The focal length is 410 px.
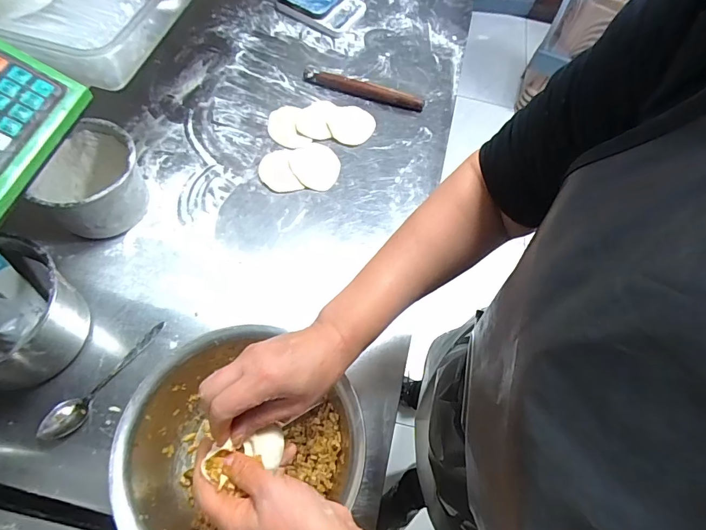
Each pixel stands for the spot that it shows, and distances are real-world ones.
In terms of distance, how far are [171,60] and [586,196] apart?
90.4 centimetres

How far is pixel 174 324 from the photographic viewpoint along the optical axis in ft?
1.989

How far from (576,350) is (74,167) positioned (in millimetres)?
734

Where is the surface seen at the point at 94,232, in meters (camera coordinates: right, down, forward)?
(-0.396, -0.049, 0.628)

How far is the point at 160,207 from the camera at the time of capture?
2.279 feet

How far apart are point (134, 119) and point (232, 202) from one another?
0.877ft

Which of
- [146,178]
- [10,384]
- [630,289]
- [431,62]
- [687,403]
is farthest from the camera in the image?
[431,62]

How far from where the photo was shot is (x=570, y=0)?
167.7 centimetres

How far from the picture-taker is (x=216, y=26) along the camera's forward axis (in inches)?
36.07

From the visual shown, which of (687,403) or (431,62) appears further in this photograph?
(431,62)

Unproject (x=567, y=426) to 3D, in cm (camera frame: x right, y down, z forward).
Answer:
(10.7, 8.1, 20.4)

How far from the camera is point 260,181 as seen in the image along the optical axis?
28.96 inches

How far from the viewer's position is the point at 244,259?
0.662 meters

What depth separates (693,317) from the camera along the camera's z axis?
16.1 centimetres

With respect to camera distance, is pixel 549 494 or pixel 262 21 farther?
pixel 262 21

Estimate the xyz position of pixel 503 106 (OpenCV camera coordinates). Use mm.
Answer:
(760, -801, 2072)

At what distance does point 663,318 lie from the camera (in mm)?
171

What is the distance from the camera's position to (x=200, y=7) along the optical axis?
2.959 feet

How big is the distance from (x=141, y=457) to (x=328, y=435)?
23.1 cm

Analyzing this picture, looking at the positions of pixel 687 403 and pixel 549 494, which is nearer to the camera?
pixel 687 403

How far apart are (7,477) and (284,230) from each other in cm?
52.4

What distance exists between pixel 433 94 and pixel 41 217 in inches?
29.51

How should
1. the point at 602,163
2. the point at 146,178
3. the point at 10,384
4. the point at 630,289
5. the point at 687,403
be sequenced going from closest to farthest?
the point at 687,403 → the point at 630,289 → the point at 602,163 → the point at 10,384 → the point at 146,178
